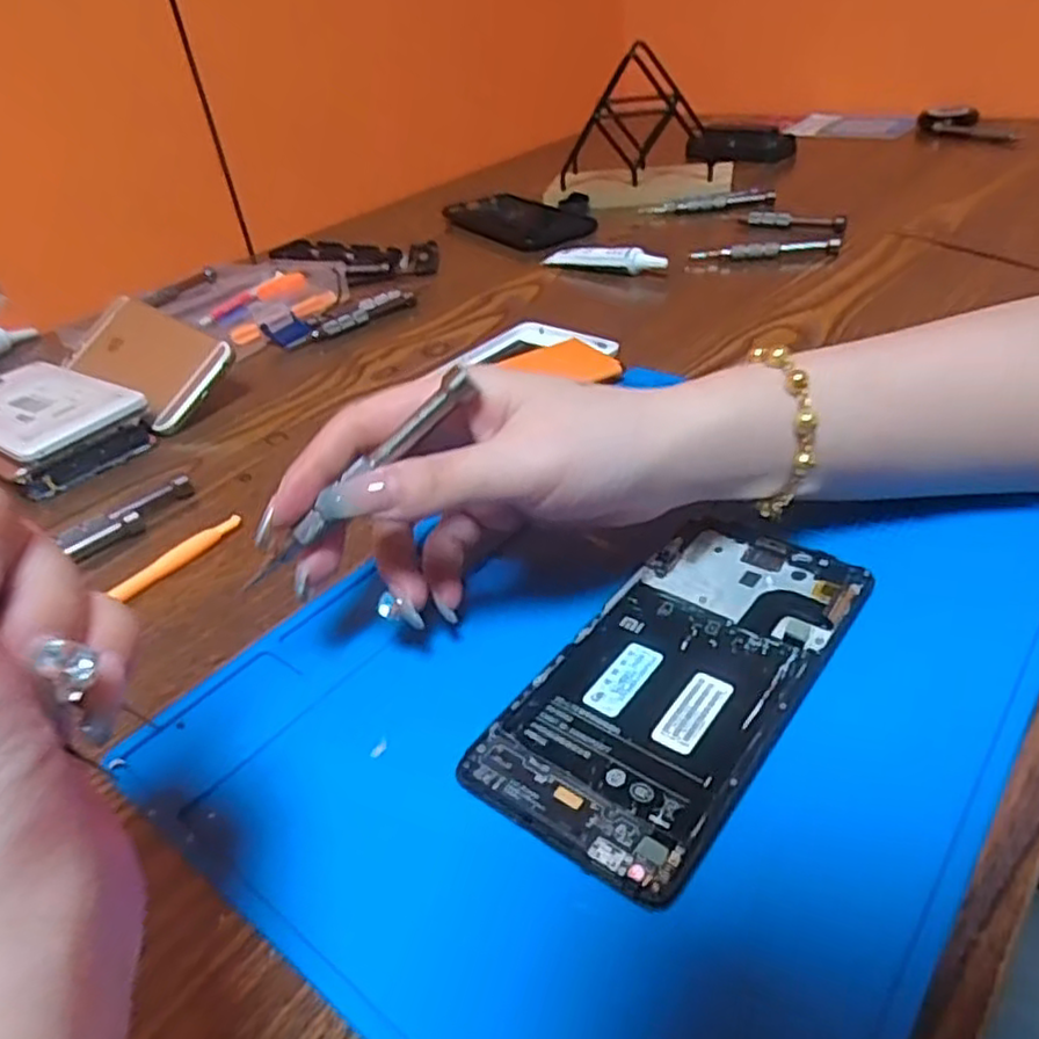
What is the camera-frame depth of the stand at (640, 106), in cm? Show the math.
Opposite edges: (559, 186), (679, 88)
Actual size parallel to the image plane ≈ 14.5 cm
Apparent size = √((679 - 559)² + (186 - 88)²) = 155 px
Focal length ≈ 790 px
Depth = focal length · actual size / apparent size = 790 · 14.5 / 155 = 73.9 cm
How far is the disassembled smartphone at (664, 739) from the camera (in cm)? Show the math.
Opposite edges: (766, 535), (557, 851)
Actual size parallel to the image plane ≈ 12.4 cm
Apparent size = √((766 - 557)² + (851 - 535)²) = 379 px
Depth = focal length · actual size / apparent size = 790 · 12.4 / 379 = 25.8 cm
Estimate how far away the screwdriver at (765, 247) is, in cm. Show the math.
Opposite edges: (688, 257), (842, 244)
Actual size parallel to the image plane ≈ 11.4 cm
Apparent size = √((842 - 688)² + (257 - 244)²) = 155 px
Depth = focal length · actual size / apparent size = 790 · 11.4 / 155 = 58.1 cm
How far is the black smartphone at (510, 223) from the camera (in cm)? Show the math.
Opposite edges: (442, 211), (591, 234)
Actual size parallel to the image plane ≈ 13.9 cm
Apparent size = √((591 - 442)² + (234 - 211)²) = 151 px
Depth = focal length · actual size / apparent size = 790 · 13.9 / 151 = 72.7 cm
